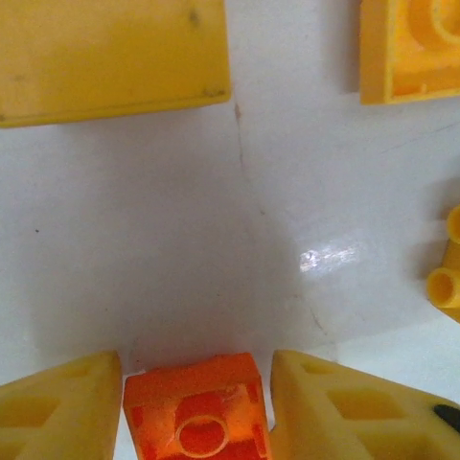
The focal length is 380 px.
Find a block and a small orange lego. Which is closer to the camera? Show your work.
Block: pixel (103, 57), depth ≈ 4.7 cm
Small orange lego: pixel (197, 413), depth ≈ 8.8 cm
Depths: 4.7 < 8.8
Closer to the camera: block
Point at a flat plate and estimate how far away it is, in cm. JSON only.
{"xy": [433, 49], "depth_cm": 7.1}
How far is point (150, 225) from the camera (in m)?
0.09
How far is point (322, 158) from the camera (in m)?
0.09
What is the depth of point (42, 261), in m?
0.09
